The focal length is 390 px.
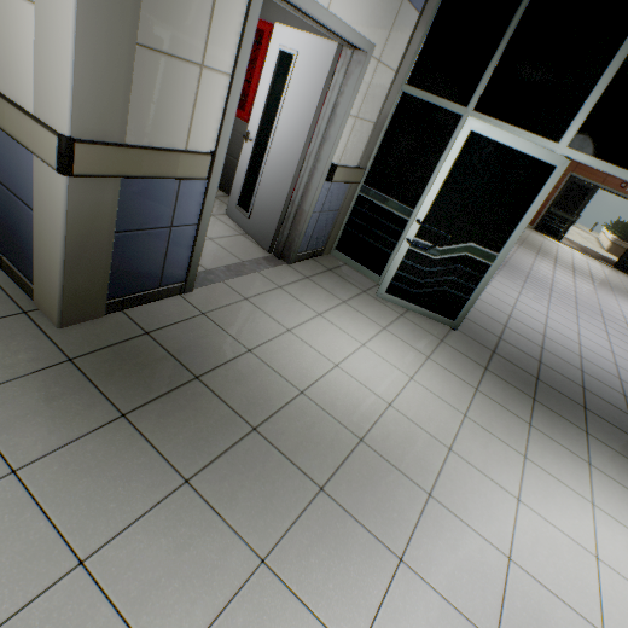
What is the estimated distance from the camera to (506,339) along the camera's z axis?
479cm

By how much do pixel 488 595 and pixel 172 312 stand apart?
2.55 metres

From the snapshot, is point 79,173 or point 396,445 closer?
point 79,173

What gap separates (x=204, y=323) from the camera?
290 centimetres

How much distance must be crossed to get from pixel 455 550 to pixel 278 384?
4.53 feet

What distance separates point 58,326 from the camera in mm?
2329

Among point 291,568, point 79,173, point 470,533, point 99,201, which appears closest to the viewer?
point 291,568

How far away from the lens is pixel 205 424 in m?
2.16

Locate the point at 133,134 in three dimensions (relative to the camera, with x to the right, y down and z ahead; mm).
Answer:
(-976, -969, 2052)

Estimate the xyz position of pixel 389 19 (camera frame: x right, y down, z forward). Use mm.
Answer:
(648, -2540, 3303)

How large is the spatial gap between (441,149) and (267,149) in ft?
6.02

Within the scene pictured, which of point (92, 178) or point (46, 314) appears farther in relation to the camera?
point (46, 314)

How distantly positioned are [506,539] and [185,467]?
1.87 metres

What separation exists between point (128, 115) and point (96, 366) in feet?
4.53

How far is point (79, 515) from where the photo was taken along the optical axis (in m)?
1.57

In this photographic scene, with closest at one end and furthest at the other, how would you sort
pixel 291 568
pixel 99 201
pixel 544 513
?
pixel 291 568 < pixel 99 201 < pixel 544 513

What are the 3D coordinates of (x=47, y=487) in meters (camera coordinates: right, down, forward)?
(-1.12, 0.72, 1.61)

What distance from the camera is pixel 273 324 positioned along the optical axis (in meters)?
3.23

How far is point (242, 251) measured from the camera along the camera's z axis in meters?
4.15

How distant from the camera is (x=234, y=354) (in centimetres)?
273

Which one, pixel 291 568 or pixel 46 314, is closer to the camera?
pixel 291 568

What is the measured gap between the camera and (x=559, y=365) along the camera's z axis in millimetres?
4737

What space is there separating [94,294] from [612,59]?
4.37m
